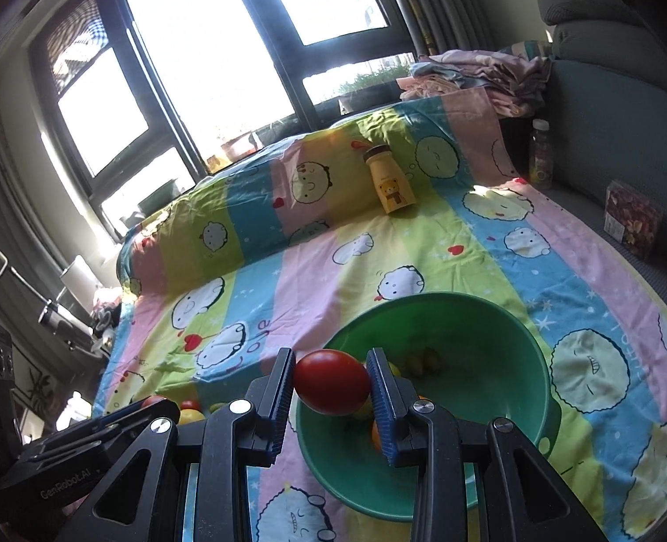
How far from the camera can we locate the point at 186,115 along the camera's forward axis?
1.00 m

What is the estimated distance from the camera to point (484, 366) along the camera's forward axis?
0.23m

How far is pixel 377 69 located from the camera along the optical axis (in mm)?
1094

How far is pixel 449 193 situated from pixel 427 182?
2.19 inches

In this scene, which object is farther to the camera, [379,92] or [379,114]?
[379,92]

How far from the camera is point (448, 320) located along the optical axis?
259mm

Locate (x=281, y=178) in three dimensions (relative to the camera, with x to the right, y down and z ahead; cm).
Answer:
(-12.2, -21.9, 60.4)

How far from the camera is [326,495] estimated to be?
0.18 m

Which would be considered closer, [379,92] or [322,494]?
[322,494]

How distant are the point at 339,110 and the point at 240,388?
130.0 cm

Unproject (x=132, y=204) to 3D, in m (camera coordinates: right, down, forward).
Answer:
(-1.103, -0.385, 1.169)

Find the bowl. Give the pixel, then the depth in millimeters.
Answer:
(500, 372), 211 millimeters

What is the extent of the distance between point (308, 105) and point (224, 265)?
879 millimetres

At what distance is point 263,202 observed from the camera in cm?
60.5

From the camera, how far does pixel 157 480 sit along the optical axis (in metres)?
0.04

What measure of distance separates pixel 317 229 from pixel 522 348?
0.49 meters

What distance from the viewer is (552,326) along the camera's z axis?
24.2 centimetres

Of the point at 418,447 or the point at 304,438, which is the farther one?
the point at 304,438
